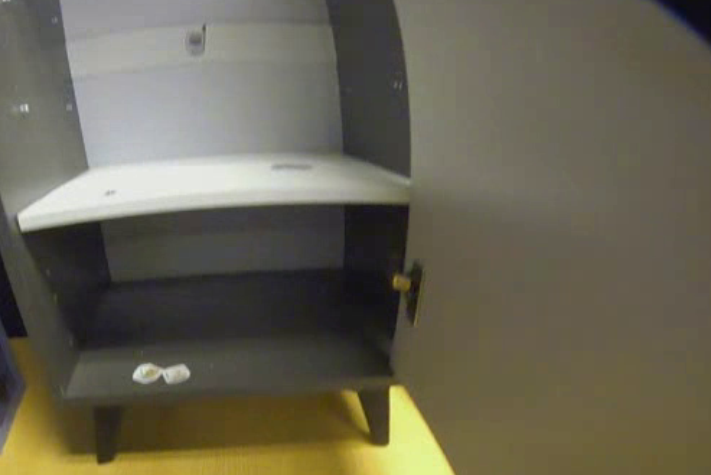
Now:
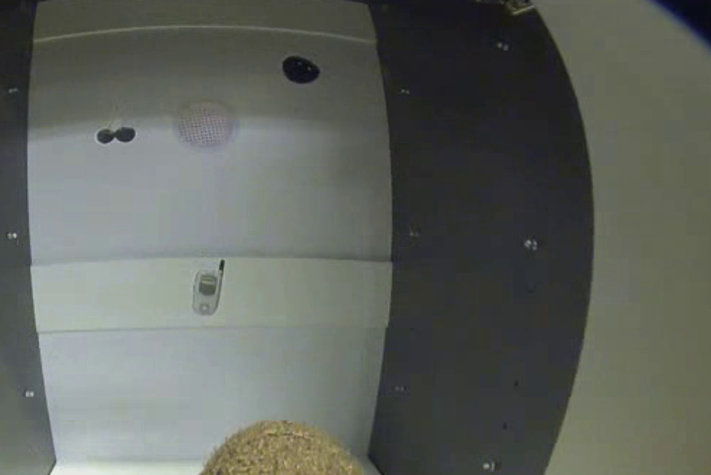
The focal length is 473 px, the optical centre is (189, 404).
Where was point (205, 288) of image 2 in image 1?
[193, 40]
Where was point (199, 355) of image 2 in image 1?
[195, 87]
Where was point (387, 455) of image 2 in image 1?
[351, 148]
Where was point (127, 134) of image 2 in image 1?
out of view
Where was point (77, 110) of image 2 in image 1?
out of view
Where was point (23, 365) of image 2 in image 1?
[65, 98]
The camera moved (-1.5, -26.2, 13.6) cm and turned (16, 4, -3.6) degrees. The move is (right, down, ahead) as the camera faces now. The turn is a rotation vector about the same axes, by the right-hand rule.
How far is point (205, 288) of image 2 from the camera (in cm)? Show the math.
Same point in image 1: (193, 40)
Lens distortion: too large to triangulate
Estimated depth ~ 42.1 cm
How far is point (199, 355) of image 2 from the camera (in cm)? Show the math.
Same point in image 1: (195, 87)
Lens distortion: too large to triangulate
Estimated depth ~ 45.0 cm
